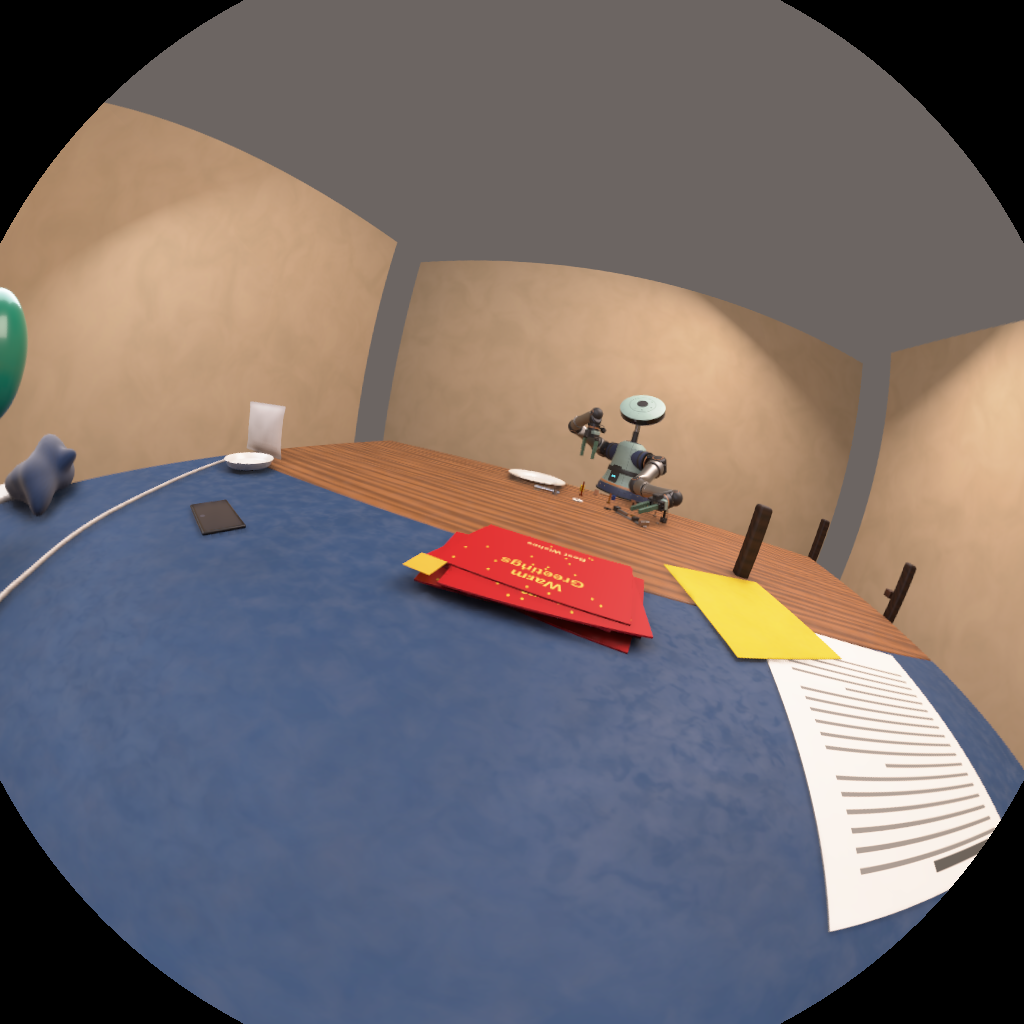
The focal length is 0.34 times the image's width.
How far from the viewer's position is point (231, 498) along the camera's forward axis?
0.664m

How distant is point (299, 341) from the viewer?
2.278 meters

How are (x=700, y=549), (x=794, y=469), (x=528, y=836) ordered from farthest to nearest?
(x=794, y=469)
(x=700, y=549)
(x=528, y=836)

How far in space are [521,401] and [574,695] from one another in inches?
129.44

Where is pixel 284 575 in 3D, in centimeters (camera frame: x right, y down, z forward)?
(-35.5, 9.9, 45.8)

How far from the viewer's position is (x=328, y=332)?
253.5 centimetres

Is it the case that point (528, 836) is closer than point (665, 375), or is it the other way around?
point (528, 836)

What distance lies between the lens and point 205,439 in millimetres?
1747

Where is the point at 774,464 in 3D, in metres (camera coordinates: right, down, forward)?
(2.585, -0.468, 2.733)

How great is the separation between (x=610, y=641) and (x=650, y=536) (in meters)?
0.732

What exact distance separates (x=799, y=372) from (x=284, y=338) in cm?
469.0

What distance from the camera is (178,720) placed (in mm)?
172

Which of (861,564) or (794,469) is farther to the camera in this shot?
(794,469)

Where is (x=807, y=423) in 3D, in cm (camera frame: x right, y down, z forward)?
(295.6, -88.5, 252.4)

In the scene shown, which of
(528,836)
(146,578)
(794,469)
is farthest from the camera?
(794,469)

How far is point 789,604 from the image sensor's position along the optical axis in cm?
74.7

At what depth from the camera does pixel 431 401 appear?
366.4cm

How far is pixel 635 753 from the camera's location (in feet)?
0.945

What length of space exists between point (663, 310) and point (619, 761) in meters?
3.585

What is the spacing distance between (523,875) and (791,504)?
3846mm

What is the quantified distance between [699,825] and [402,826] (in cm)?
26.2

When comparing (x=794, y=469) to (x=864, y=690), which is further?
(x=794, y=469)

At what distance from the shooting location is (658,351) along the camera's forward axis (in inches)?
113.21
